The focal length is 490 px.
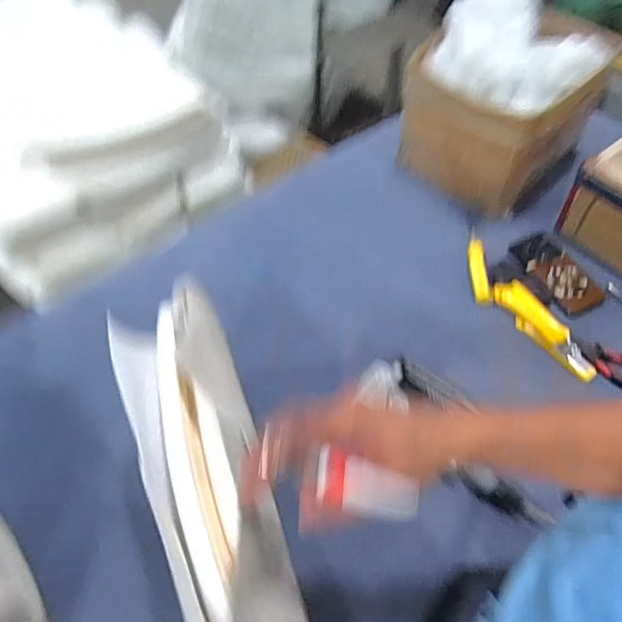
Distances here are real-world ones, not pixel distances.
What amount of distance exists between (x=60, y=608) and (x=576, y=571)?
50.5 cm

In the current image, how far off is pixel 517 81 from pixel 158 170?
2.865 ft

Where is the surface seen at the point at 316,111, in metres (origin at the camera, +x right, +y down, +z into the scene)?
(0.034, -0.803, 2.100)

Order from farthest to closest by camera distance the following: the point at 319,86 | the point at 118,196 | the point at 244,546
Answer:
the point at 319,86, the point at 118,196, the point at 244,546

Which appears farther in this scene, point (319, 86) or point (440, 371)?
point (319, 86)

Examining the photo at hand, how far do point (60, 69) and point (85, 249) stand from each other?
0.506 meters

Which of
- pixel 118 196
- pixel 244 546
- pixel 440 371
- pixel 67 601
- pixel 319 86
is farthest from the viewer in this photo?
pixel 319 86

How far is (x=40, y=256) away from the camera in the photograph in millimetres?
1341

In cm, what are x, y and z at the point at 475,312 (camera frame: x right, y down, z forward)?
(25.8, 0.3, 74.8)

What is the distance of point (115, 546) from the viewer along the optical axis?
0.584m

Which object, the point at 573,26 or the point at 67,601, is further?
the point at 573,26

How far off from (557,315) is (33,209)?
1.169 m

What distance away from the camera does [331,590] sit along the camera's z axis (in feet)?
1.751

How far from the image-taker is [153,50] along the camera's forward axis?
57.28 inches

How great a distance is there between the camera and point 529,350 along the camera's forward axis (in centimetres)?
70.2

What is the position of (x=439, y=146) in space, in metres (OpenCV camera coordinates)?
(0.208, -0.260, 0.799)

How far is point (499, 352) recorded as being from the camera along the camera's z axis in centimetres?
71.1

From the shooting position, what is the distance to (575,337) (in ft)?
2.316

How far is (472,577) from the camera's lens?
20.83 inches

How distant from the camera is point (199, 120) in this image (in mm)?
1264

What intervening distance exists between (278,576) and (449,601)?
0.274m

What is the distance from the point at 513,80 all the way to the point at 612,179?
22.0cm

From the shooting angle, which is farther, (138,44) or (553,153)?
(138,44)
